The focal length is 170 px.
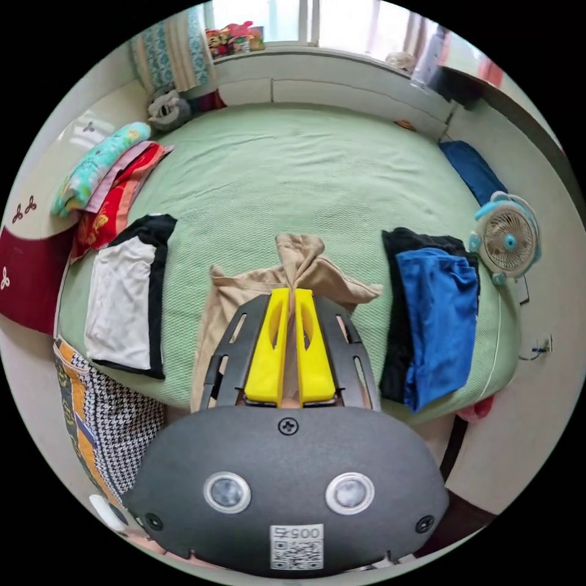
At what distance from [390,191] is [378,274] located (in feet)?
1.21

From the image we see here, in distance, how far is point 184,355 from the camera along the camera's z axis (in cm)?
37.0

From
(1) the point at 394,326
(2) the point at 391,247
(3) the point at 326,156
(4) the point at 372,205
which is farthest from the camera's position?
(3) the point at 326,156

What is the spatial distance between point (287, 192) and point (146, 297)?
513mm

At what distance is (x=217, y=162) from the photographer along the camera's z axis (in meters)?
0.55

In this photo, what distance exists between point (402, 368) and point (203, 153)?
1122mm

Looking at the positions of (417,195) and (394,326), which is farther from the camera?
(417,195)

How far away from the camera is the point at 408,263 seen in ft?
1.04

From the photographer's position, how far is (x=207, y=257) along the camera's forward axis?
42.7 cm

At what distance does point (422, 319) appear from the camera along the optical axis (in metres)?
0.29

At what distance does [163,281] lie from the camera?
40.4 cm

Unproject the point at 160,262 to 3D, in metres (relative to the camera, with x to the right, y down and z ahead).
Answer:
(-0.364, -0.092, 0.372)

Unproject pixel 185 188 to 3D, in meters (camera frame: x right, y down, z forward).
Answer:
(-0.427, -0.420, 0.509)

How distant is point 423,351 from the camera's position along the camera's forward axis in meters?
0.28

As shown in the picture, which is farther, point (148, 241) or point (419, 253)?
point (148, 241)

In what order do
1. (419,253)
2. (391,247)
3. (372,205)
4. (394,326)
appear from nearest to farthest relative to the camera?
(419,253) → (394,326) → (391,247) → (372,205)

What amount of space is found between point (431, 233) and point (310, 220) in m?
0.43

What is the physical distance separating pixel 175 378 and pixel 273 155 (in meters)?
0.85

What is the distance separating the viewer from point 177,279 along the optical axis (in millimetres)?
408

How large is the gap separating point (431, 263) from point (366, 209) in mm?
283

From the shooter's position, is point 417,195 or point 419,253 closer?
point 419,253

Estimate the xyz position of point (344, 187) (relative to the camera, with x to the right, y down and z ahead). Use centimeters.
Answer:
(16.8, -37.2, 49.9)

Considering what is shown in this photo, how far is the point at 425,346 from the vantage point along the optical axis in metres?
0.28
